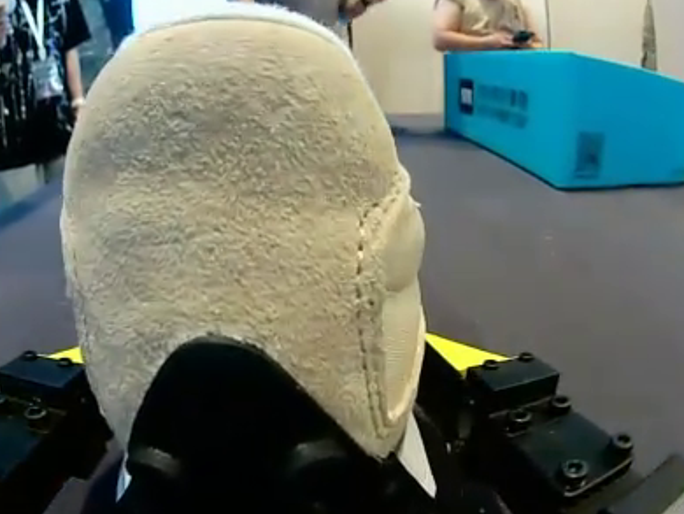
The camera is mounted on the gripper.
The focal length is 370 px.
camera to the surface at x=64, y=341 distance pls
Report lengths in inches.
5.7
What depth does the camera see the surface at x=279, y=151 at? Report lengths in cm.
4.7
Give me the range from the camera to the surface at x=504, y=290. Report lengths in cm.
19.6
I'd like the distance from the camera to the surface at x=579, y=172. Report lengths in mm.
329
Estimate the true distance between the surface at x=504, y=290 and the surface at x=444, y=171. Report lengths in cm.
23.4
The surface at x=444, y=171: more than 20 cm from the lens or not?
yep
